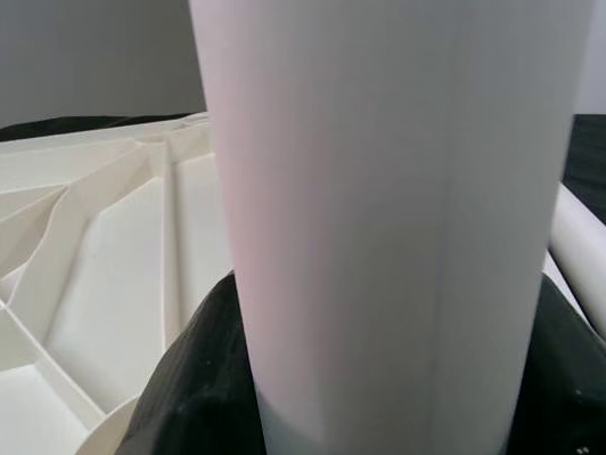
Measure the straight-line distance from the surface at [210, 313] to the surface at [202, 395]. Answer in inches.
~0.6 inches
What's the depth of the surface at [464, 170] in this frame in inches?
~2.0 inches
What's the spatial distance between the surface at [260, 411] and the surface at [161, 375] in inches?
~0.6 inches
